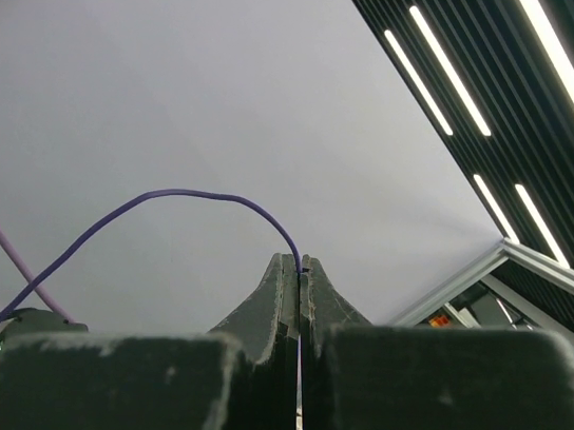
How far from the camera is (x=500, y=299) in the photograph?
15.320 ft

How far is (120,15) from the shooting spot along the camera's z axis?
78.1 centimetres

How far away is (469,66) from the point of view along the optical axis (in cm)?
301.5

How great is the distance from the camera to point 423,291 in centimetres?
93.9

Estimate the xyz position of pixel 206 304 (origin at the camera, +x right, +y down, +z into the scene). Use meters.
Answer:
(-0.175, 0.195, 0.917)

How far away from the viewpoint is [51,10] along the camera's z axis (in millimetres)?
772

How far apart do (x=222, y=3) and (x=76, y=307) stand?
688mm

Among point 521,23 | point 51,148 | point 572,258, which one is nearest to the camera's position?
point 51,148

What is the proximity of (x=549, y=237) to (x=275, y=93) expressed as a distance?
3.50 meters

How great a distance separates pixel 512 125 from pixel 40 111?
123.89 inches

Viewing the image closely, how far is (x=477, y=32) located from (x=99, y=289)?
2827 millimetres

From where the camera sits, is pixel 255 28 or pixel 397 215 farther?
pixel 397 215

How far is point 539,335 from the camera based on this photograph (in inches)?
1.33

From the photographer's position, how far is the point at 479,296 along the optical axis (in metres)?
4.87

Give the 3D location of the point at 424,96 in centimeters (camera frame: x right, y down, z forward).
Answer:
(124.4, -107.1, 365.7)

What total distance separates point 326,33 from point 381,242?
0.45 meters

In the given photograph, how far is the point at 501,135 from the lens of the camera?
3.21 m

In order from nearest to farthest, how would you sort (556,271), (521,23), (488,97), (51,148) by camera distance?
(556,271) < (51,148) < (521,23) < (488,97)

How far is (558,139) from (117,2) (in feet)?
9.48

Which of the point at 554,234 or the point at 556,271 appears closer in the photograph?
the point at 556,271

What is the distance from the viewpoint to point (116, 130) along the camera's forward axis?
82.7 cm

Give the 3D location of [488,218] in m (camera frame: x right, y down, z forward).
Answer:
(0.454, 0.009, 0.911)
